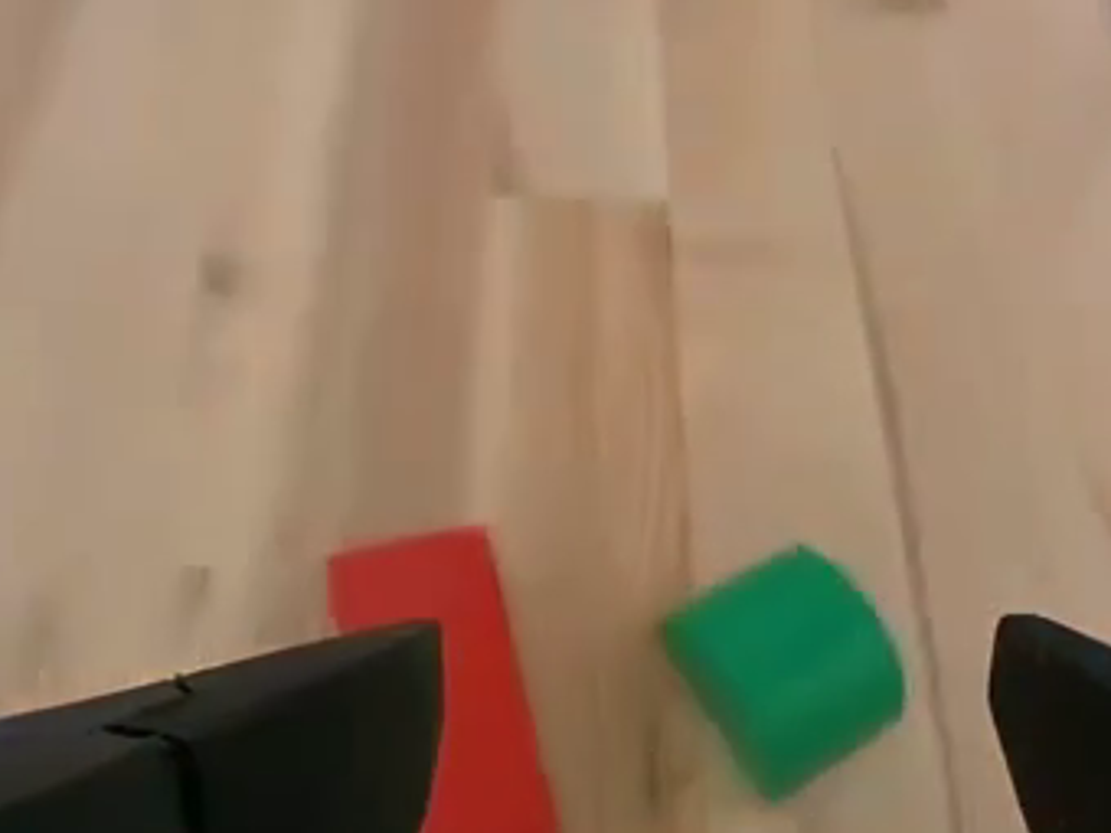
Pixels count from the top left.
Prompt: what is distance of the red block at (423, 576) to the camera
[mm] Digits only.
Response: 188

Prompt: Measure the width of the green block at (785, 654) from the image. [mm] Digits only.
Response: 35

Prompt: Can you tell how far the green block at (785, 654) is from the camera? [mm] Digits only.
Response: 185

